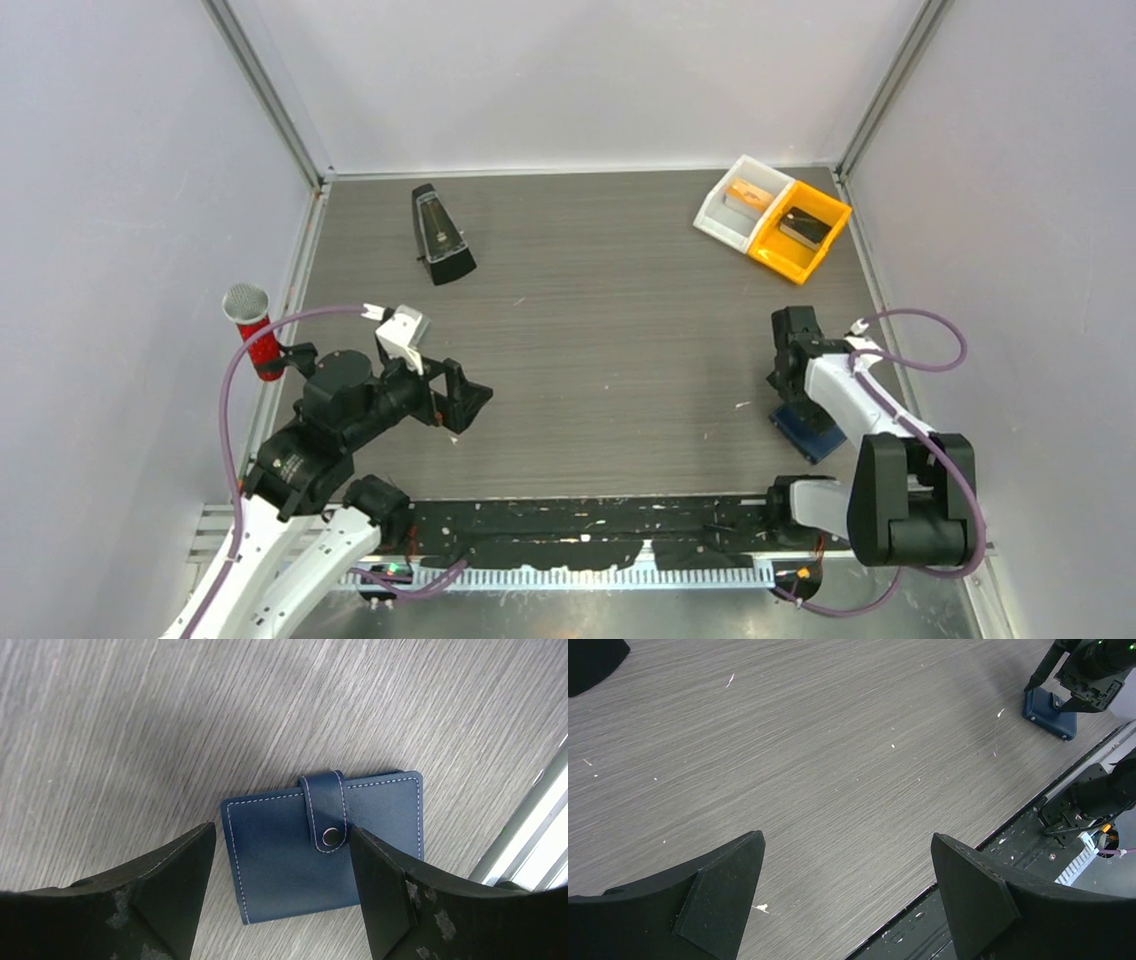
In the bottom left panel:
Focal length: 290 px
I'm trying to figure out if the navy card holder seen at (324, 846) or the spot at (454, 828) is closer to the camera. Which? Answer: navy card holder seen at (324, 846)
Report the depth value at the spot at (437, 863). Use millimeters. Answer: 184
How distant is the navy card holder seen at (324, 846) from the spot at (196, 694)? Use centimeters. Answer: 9.9
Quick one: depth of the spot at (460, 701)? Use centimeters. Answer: 15.7
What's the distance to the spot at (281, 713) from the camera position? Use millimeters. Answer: 148
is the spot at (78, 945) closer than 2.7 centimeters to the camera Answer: No.
